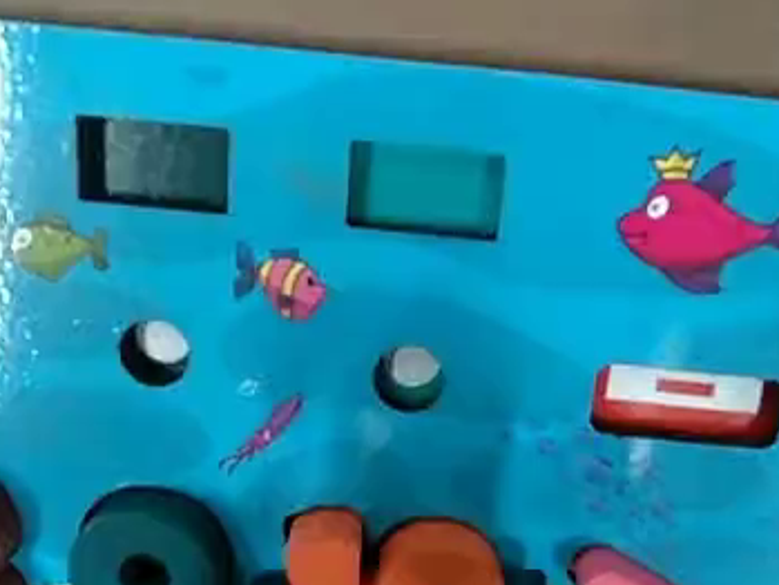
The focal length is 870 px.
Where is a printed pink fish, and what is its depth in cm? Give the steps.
Pixel: (289, 280)
Edge pixels: (237, 276), (325, 290)
Span in the image = √((325 - 237)² + (290 - 276)²) = 89 px
Physical span ≈ 1.6 cm
Depth = focal length · physical span / span in the image = 870 · 1.6 / 89 = 15.6 cm
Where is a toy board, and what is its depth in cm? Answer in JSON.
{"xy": [90, 295], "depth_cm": 16.1}
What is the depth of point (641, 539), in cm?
17.0
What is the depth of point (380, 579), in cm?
16.2
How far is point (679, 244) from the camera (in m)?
0.15
